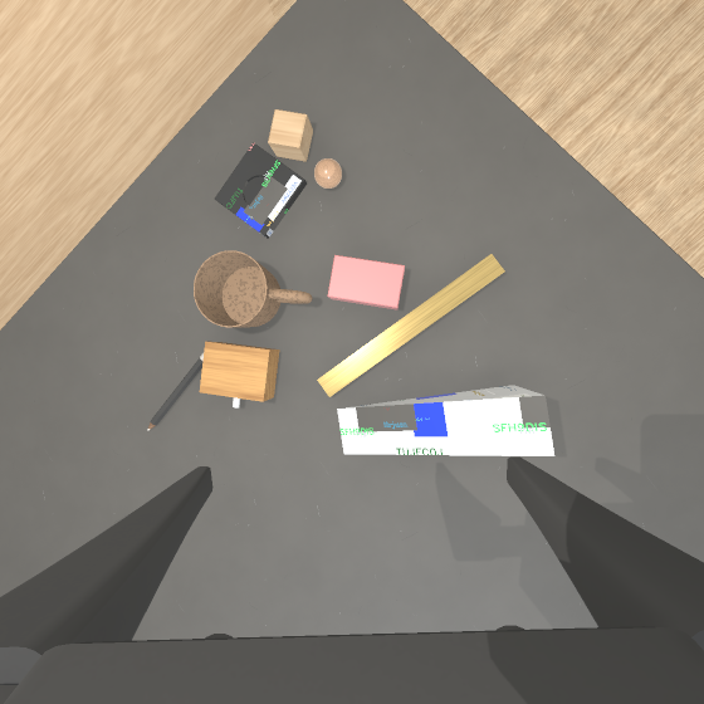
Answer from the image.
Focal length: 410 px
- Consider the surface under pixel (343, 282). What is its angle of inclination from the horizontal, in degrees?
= 0
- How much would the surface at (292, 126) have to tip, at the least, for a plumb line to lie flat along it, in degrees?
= 90
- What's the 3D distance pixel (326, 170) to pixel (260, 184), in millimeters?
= 77
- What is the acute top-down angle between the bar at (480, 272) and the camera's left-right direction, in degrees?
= 36
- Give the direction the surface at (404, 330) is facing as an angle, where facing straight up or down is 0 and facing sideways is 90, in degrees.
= 0
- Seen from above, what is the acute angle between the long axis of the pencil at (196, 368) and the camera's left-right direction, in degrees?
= 51
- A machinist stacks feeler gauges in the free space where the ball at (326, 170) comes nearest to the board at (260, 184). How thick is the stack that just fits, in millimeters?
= 11
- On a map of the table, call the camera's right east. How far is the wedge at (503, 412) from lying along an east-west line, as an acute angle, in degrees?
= 9
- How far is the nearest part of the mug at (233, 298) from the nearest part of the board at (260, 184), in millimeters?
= 31
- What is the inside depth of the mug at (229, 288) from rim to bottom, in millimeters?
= 55
